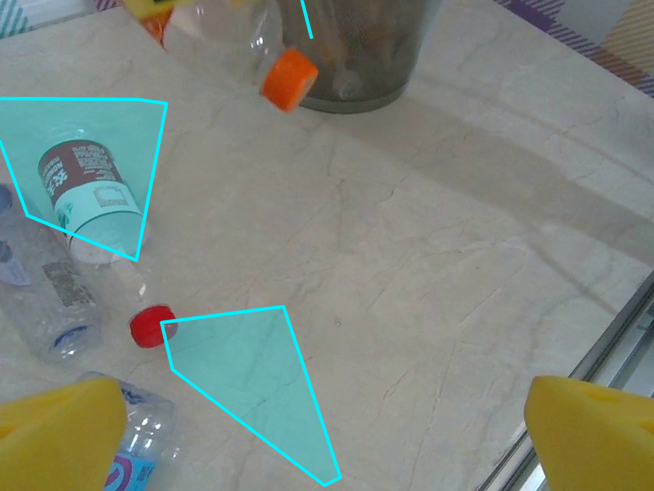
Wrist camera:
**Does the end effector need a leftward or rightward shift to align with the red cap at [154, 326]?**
left

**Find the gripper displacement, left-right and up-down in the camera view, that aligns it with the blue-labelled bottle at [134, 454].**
left by 0.110 m / down by 0.139 m

